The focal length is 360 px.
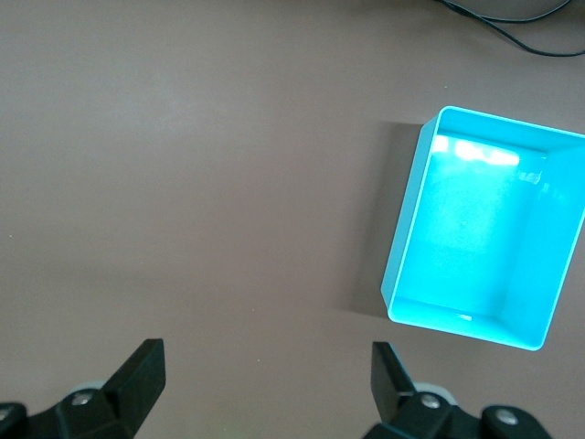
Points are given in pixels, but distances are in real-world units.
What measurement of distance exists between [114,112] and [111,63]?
0.081 meters

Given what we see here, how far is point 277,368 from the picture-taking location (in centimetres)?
65.1

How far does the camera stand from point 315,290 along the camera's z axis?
2.071 feet

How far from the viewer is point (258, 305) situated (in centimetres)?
63.7

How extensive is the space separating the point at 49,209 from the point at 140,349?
62.2 centimetres

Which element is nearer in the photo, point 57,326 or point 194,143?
point 194,143

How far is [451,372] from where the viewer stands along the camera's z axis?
2.112 feet

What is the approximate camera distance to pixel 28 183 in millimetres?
620

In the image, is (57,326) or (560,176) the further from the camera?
(57,326)

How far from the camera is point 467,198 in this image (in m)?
0.601

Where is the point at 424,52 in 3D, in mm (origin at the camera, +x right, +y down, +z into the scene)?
(214, -277, 578)

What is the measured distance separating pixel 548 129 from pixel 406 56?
0.242 metres

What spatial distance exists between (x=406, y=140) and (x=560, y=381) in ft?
1.722

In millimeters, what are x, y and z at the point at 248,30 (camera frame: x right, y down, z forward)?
(-77, -314, 581)

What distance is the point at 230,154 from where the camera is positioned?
60.6 centimetres

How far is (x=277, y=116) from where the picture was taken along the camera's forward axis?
0.596 m

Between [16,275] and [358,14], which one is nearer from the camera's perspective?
[358,14]

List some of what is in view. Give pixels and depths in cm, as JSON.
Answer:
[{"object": "turquoise bin", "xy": [404, 230], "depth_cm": 53.9}]
